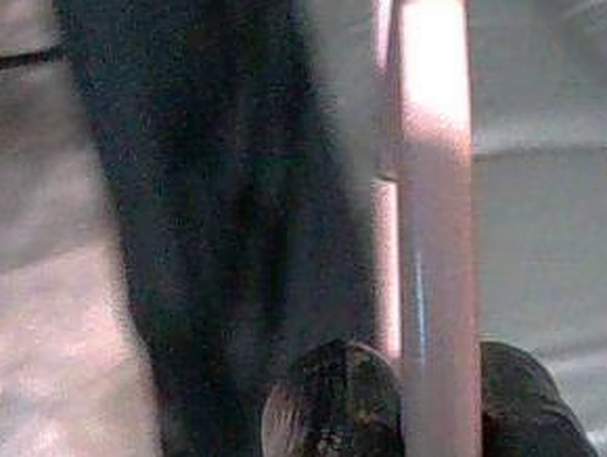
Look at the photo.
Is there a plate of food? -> No, there isn't.
Camera-to-surface at (86,359) range? [cm] Answer in JSON. -> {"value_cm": 97.3}
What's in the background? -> The background is pale, creased material that looks like cloth, with a long dark area across it.
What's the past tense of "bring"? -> The past tense of "bring" is "brought".
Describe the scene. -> A smooth, shiny, pale pinkish bar stands upright in the view, with dark rounded gripper fingertips at the bottom on either side of it. Behind it are a long dark shape and pale, wrinkled material that looks like cloth. The picture is grainy and a little blurry.
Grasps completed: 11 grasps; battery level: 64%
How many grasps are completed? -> 11 grasps have been completed.
how far apart the surface at (86,359) and the pink bar at pixel (434,206)
[cm] Answer in JSON. -> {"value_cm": 95.2}
